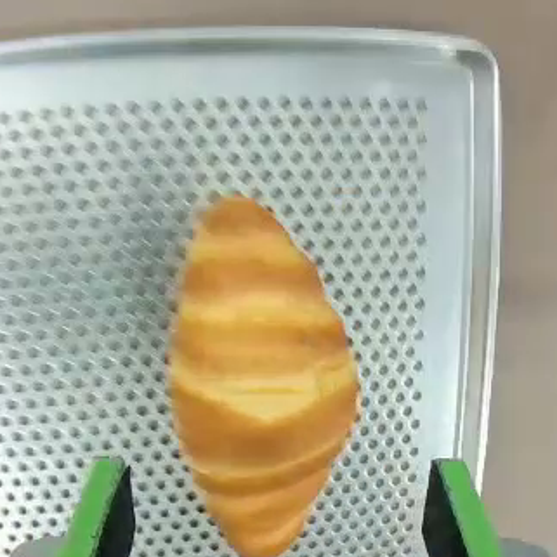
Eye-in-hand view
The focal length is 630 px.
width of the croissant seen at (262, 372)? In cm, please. 6.6 centimetres
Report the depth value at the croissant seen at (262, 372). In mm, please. 204 millimetres
